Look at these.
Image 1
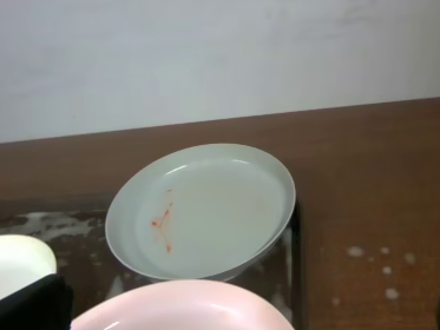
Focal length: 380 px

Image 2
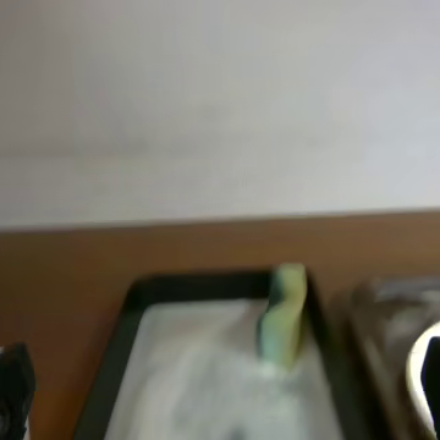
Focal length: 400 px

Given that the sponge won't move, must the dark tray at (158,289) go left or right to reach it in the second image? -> right
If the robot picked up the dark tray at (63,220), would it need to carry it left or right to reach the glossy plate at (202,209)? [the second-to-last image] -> right
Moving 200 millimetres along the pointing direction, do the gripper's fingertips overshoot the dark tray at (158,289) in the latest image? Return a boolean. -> false
